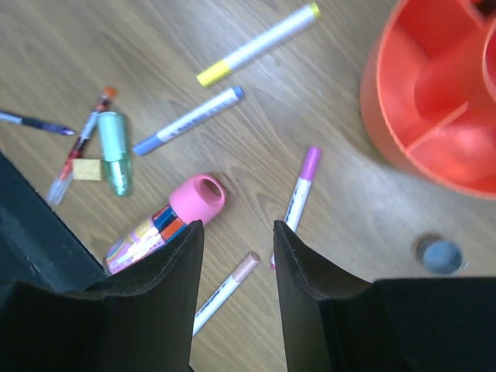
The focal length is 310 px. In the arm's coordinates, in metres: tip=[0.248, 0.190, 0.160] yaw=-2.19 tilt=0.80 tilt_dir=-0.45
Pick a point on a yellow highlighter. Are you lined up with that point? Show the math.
Yellow highlighter: pixel (304, 17)
Going straight down, the gripper lands at: (270, 194)
Offset right in the picture ≈ 0.033 m
Offset up in the picture ≈ 0.156 m
Picture right, in the arm's axes = (cos(yaw), sin(yaw)) = (cos(-2.19), sin(-2.19)) = (-0.580, -0.814)
Picture up, in the arm's axes = (-sin(yaw), cos(yaw)) = (0.814, -0.580)
Move = offset right × picture right + offset up × picture up = 0.033 × (-0.580, -0.814) + 0.156 × (0.814, -0.580) = (0.108, -0.117) m
Goal = tip + move = (0.248, 0.190) + (0.108, -0.117) = (0.356, 0.073) m
Distance to move = √(0.108² + (-0.117)²) = 0.159 m
Lined up (within 0.02 m)? 0.159 ≥ 0.02, so no
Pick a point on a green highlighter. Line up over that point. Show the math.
Green highlighter: pixel (112, 128)
Going straight down, the gripper lands at: (270, 194)
Offset right in the picture ≈ -0.154 m
Offset up in the picture ≈ 0.067 m
Picture right, in the arm's axes = (cos(yaw), sin(yaw)) = (cos(-2.19), sin(-2.19)) = (-0.580, -0.814)
Picture up, in the arm's axes = (-sin(yaw), cos(yaw)) = (0.814, -0.580)
Move = offset right × picture right + offset up × picture up = -0.154 × (-0.580, -0.814) + 0.067 × (0.814, -0.580) = (0.144, 0.086) m
Goal = tip + move = (0.248, 0.190) + (0.144, 0.086) = (0.392, 0.276) m
Distance to move = √(0.144² + 0.086²) = 0.168 m
Lined up already (within 0.02 m)? 0.168 ≥ 0.02, so no
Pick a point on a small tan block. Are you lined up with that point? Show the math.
Small tan block: pixel (87, 170)
Going straight down, the gripper lands at: (270, 194)
Offset right in the picture ≈ -0.188 m
Offset up in the picture ≈ 0.026 m
Picture right, in the arm's axes = (cos(yaw), sin(yaw)) = (cos(-2.19), sin(-2.19)) = (-0.580, -0.814)
Picture up, in the arm's axes = (-sin(yaw), cos(yaw)) = (0.814, -0.580)
Move = offset right × picture right + offset up × picture up = -0.188 × (-0.580, -0.814) + 0.026 × (0.814, -0.580) = (0.130, 0.138) m
Goal = tip + move = (0.248, 0.190) + (0.130, 0.138) = (0.378, 0.328) m
Distance to move = √(0.130² + 0.138²) = 0.190 m
Lined up (within 0.02 m)? 0.190 ≥ 0.02, so no
